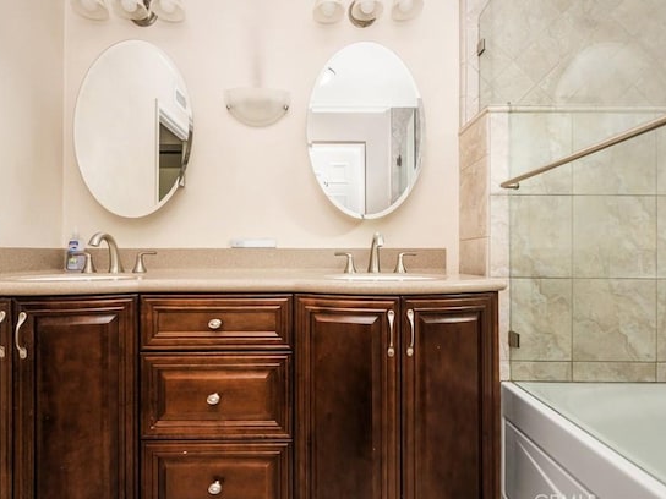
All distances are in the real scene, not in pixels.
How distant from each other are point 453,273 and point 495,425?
67 centimetres

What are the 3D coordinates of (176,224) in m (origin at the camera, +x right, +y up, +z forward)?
(-0.66, 0.11, 1.72)

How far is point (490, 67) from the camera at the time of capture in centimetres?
164

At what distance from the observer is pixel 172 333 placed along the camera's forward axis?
122 cm

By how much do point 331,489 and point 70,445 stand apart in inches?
29.3

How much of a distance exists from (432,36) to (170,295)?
1502 millimetres

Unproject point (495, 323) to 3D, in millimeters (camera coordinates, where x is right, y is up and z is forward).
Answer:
(491, -225, 1255)

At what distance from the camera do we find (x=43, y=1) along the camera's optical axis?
5.23 feet

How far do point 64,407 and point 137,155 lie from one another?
3.36 ft

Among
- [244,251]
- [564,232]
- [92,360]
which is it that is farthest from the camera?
[244,251]

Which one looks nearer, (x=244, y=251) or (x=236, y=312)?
(x=236, y=312)

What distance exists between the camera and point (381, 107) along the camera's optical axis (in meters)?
1.74

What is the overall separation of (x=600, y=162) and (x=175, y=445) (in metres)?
1.52

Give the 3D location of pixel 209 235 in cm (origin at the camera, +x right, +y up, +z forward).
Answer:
(-52, 6, 172)

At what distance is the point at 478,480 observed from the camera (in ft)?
4.01

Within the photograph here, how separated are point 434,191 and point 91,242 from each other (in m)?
1.37

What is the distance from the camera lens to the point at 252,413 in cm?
123

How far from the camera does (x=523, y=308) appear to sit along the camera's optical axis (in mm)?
1477

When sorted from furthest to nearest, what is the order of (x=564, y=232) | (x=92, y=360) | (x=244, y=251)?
1. (x=244, y=251)
2. (x=564, y=232)
3. (x=92, y=360)

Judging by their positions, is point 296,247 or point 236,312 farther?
point 296,247

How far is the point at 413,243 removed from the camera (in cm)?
175

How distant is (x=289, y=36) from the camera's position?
5.72 ft

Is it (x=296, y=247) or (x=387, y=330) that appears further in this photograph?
(x=296, y=247)
